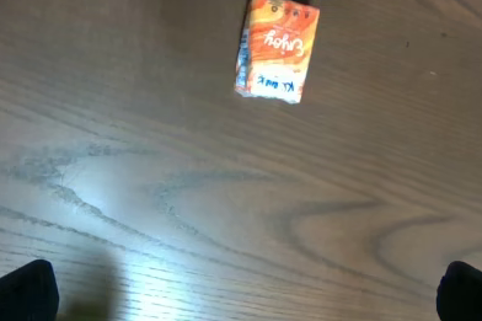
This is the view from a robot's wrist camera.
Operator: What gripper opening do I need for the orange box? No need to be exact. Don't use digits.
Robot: Fifty-four millimetres
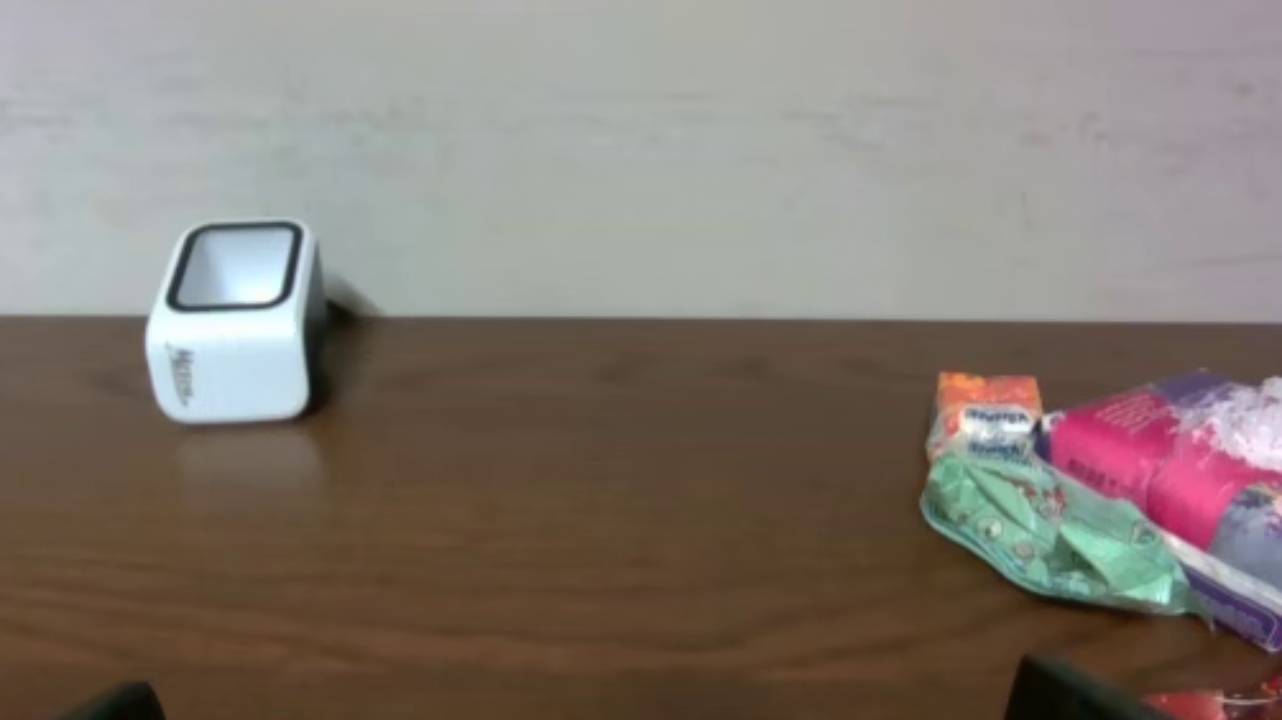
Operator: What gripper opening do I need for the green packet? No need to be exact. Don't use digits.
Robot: Forty-five millimetres
